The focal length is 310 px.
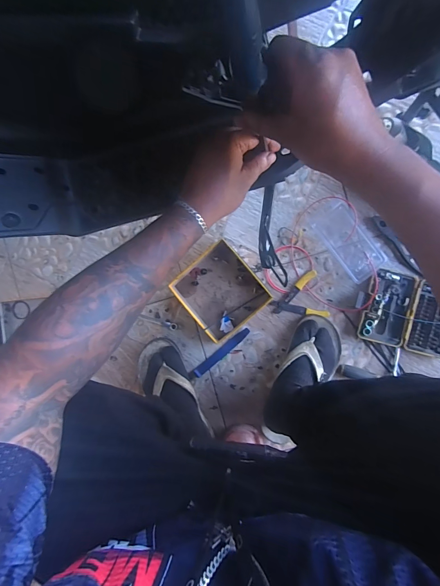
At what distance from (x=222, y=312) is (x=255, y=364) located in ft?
0.45

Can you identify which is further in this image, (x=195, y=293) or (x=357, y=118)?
(x=195, y=293)

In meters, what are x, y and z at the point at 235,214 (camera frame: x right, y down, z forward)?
(0.035, -0.178, 0.711)

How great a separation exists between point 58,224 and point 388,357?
2.223ft

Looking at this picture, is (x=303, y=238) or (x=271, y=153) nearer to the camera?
(x=271, y=153)

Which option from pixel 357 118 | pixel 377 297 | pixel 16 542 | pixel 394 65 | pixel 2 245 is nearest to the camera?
pixel 16 542

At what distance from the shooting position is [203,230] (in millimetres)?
332

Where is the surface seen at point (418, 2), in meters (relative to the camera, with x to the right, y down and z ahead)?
(0.167, -0.244, 0.264)

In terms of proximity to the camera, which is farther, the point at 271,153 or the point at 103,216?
the point at 103,216

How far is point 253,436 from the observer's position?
683mm

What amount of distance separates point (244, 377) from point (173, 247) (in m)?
0.47

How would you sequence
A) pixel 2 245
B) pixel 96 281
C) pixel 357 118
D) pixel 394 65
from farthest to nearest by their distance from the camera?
pixel 2 245, pixel 394 65, pixel 96 281, pixel 357 118

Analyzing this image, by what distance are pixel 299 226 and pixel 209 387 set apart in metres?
0.41

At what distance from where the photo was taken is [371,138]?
0.24 metres

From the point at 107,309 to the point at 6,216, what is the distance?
0.20m

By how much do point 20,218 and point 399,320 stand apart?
0.70m

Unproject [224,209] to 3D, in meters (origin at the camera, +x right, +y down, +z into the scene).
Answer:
(0.005, -0.090, 0.339)

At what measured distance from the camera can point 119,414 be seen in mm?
391

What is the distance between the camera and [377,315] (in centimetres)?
66.0

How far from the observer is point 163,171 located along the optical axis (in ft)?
1.45

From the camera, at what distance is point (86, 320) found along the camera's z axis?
0.27 m

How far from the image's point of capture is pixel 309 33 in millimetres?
383

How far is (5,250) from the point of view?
750mm
